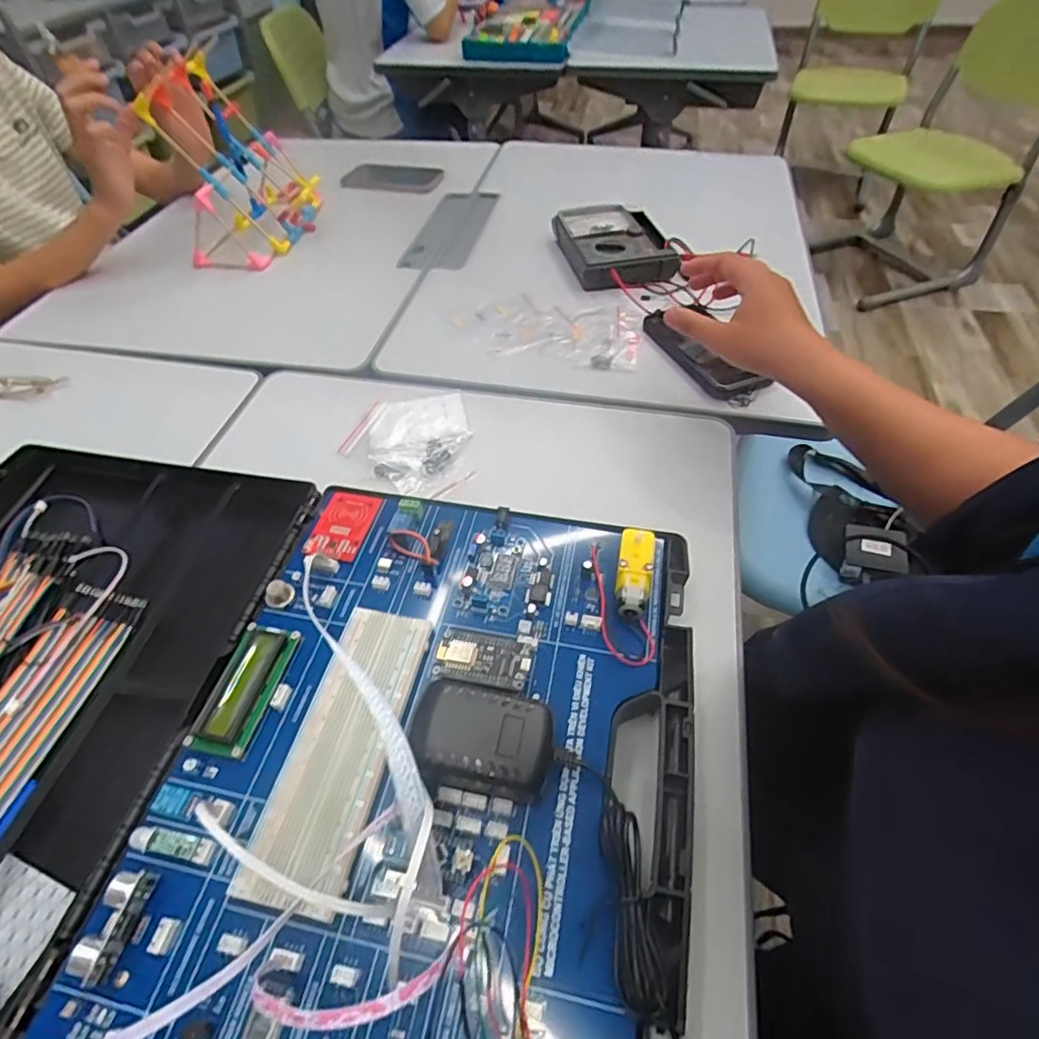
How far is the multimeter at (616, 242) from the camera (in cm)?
70.8
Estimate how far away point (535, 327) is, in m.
0.646
